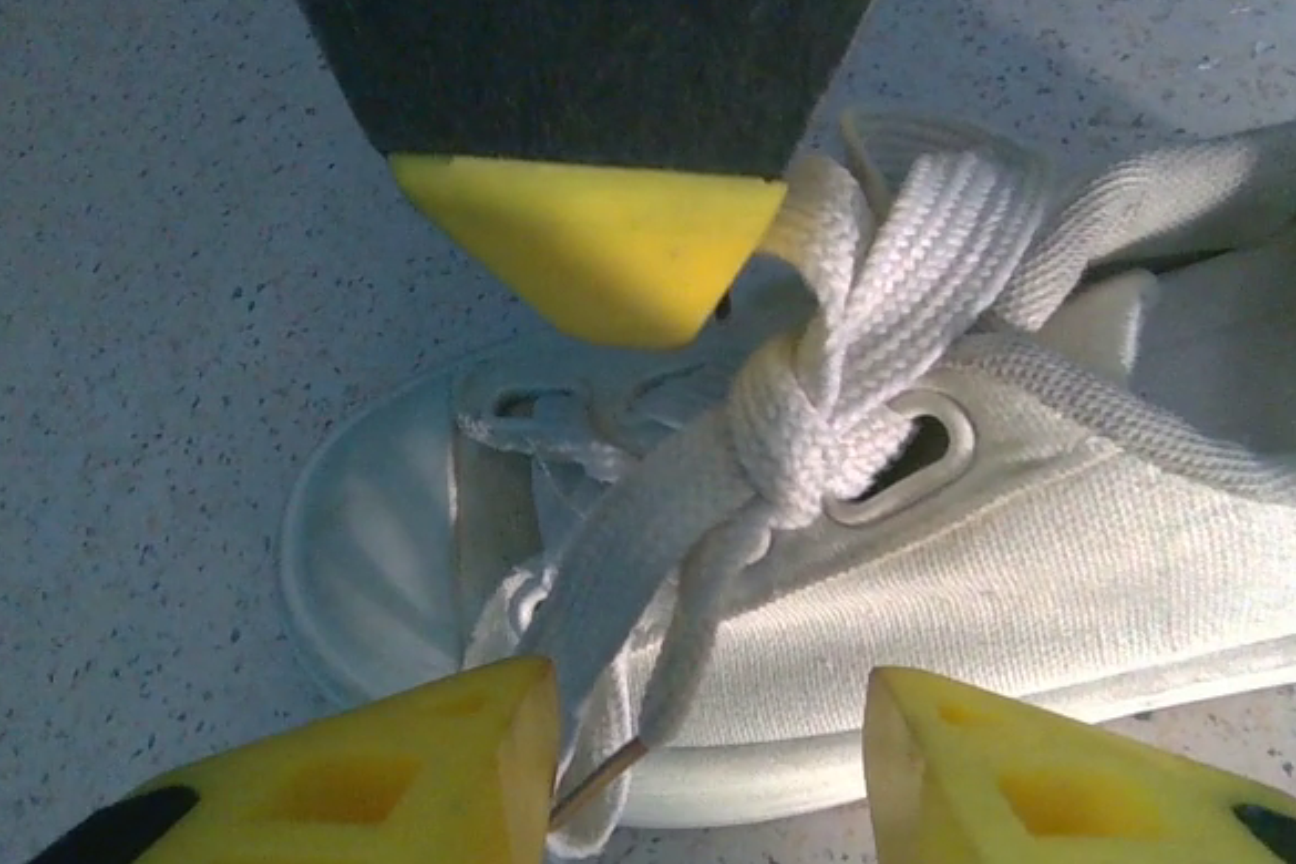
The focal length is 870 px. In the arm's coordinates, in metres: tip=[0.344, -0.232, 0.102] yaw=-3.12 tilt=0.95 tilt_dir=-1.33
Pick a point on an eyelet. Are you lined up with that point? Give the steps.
Eyelet: pixel (909, 461)
Where the gripper would land if lowered vertically: (798, 744)
Gap right in the image ≈ 0.023 m
Gap up in the image ≈ 0.032 m
Image right, in the arm's axes = (cos(yaw), sin(yaw)) = (cos(-3.12), sin(-3.12)) = (-1.000, -0.022)
Image up, in the arm's axes = (-sin(yaw), cos(yaw)) = (0.022, -1.000)
Move = gap right × image right + gap up × image up = 0.023 × (-1.000, -0.022) + 0.032 × (0.022, -1.000) = (-0.022, -0.033) m
New position = tip + move = (0.344, -0.232) + (-0.022, -0.033) = (0.322, -0.265) m
Distance to move = √((-0.022)² + (-0.033)²) = 0.040 m
Lined up (within 0.02 m)? 0.040 ≥ 0.02, so no
